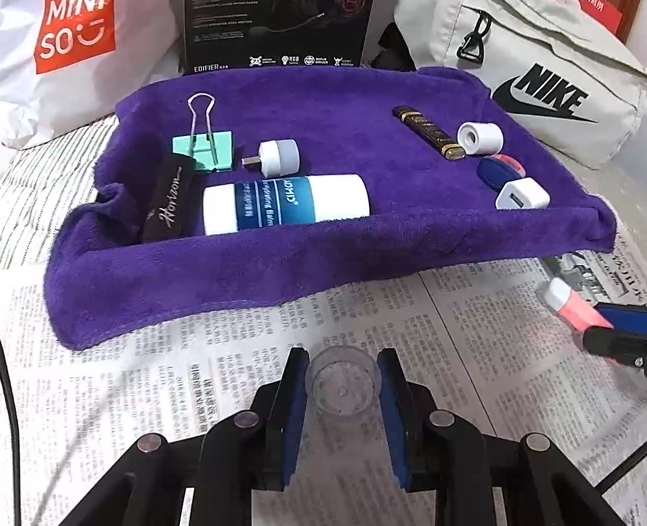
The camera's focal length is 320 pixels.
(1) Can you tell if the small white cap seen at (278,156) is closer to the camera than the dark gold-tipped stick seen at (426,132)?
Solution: Yes
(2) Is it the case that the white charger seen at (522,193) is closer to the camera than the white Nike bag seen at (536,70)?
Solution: Yes
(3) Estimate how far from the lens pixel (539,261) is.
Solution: 188 mm from the camera.
